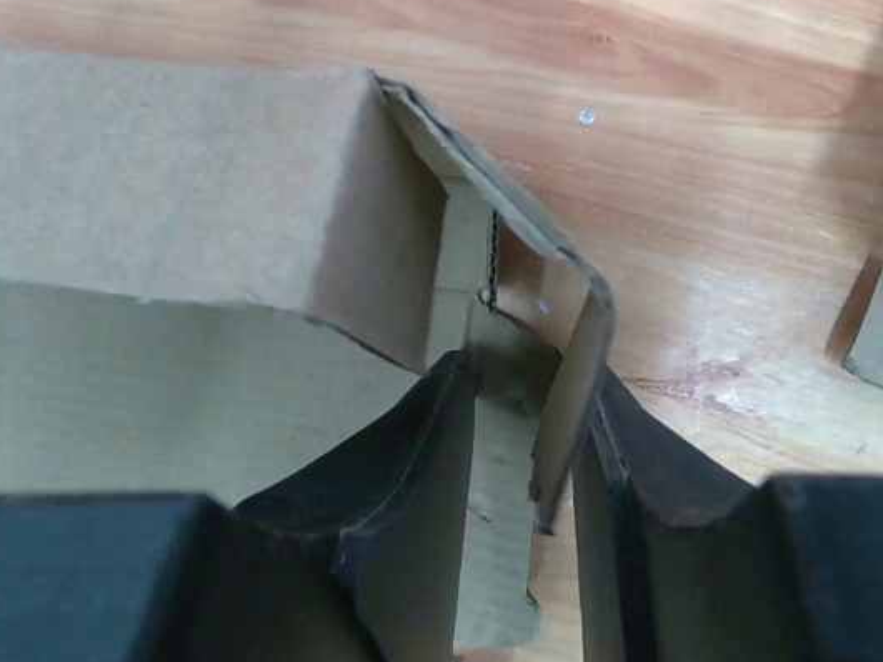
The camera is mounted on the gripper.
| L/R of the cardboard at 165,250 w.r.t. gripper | left |
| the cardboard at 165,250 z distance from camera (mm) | 89 |
